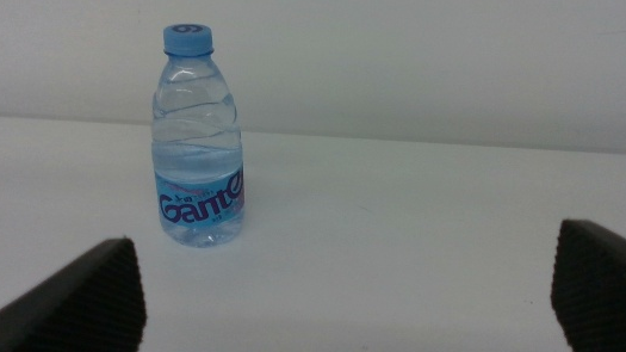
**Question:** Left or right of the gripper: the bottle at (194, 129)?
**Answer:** left

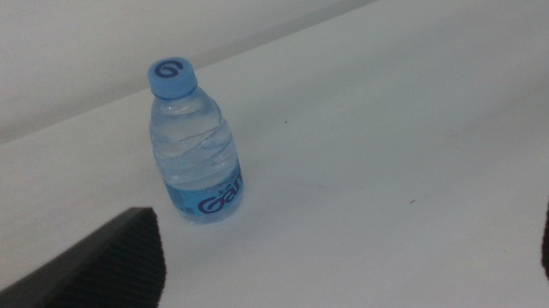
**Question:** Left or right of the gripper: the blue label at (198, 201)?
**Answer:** left

